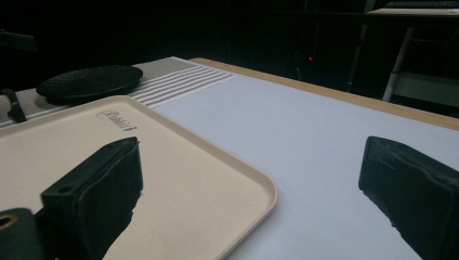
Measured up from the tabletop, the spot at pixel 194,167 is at 0 inches.
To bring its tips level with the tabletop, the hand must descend 5 inches.
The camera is 7 inches above the tabletop.
